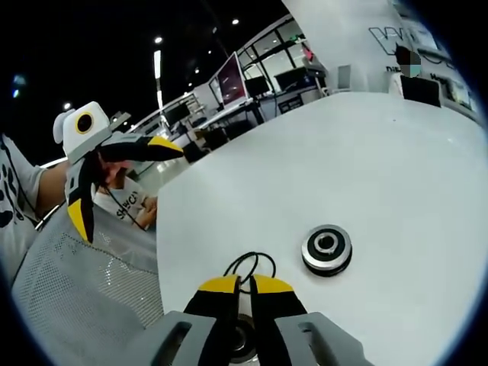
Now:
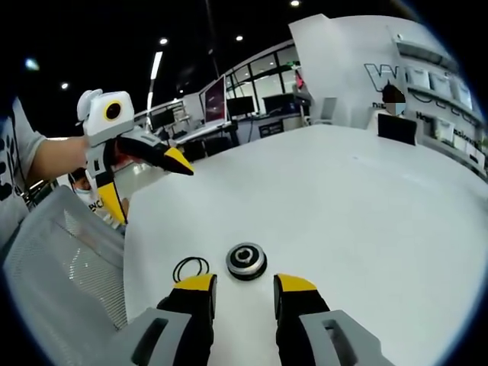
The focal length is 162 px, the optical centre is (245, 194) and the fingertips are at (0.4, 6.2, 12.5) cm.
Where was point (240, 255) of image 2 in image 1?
[320, 242]
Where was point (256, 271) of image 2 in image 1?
[341, 264]
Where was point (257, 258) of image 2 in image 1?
[343, 246]
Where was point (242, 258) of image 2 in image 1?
[323, 247]
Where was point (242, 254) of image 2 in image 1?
[322, 241]
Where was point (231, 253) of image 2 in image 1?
[307, 241]
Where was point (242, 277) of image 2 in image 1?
[322, 273]
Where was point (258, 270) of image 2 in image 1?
[343, 263]
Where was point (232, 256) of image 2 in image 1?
[309, 245]
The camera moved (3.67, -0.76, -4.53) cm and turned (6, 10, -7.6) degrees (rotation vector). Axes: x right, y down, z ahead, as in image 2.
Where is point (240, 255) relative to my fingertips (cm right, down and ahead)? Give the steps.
Match in image 1: (320, 242)
Lens distortion: too large to triangulate
Depth by eye ≈ 16.5 cm
Right of the camera ≈ -0.5 cm
Down from the camera ≈ 6.5 cm
From the fingertips = (right, down, depth) − fingertips = (-0.5, 6.5, 16.5) − (0.4, 6.2, 12.5) = (-0.9, 0.3, 4.0) cm
If I closed now, would that point be between the fingertips? no
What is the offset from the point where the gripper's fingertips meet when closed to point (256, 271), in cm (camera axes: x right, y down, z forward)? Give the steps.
Match in image 1: (341, 264)
Lens distortion: too large to triangulate
Depth by eye ≈ 15.1 cm
Right of the camera ≈ 1.2 cm
Down from the camera ≈ 7.8 cm
From the fingertips = (right, down, depth) − fingertips = (1.2, 7.8, 15.1) − (0.4, 6.2, 12.5) = (0.8, 1.6, 2.6) cm
If I closed now, would that point be between the fingertips? no
